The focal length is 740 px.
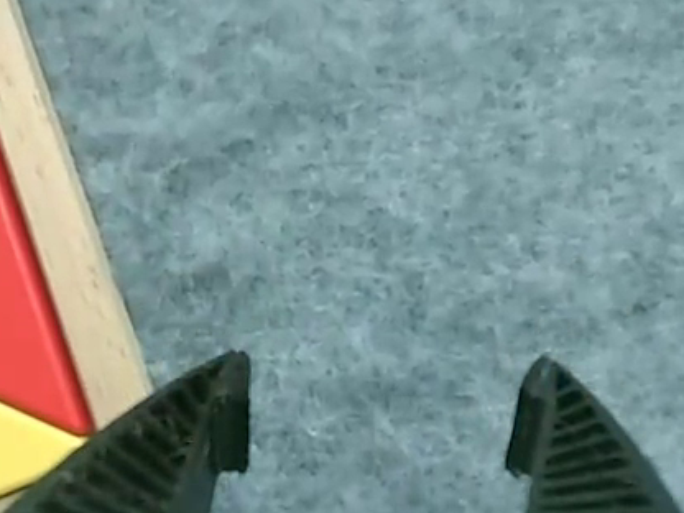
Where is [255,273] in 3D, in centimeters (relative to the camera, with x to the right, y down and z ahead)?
(-1.7, 0.3, 14.1)

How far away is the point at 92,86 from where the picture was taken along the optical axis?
14.4cm

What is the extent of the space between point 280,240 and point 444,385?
4.1cm

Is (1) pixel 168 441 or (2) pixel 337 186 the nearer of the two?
(1) pixel 168 441

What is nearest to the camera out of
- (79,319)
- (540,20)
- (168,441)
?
(168,441)

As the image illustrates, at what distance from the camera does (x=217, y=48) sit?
0.481 feet

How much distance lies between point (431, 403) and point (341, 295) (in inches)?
1.03

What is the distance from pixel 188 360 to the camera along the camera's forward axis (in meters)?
0.138

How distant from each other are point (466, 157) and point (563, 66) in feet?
0.089

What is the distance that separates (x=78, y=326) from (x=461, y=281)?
0.071 meters

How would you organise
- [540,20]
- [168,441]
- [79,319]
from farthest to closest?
1. [540,20]
2. [79,319]
3. [168,441]

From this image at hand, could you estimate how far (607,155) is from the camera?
0.486 feet

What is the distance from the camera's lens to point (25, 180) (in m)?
0.132

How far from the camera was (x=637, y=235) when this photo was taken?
14.6cm

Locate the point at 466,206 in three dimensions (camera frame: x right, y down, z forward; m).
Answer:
(0.024, -0.010, 0.145)

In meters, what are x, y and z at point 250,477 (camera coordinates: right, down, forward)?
(-0.017, 0.040, 0.136)

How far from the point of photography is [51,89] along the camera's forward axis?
143mm

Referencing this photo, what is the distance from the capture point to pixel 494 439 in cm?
14.0

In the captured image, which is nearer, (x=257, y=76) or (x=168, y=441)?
(x=168, y=441)

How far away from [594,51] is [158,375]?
10.6cm

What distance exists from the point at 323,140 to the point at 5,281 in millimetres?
64

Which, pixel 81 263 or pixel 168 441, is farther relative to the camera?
pixel 81 263

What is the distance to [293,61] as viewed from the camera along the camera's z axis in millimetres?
147
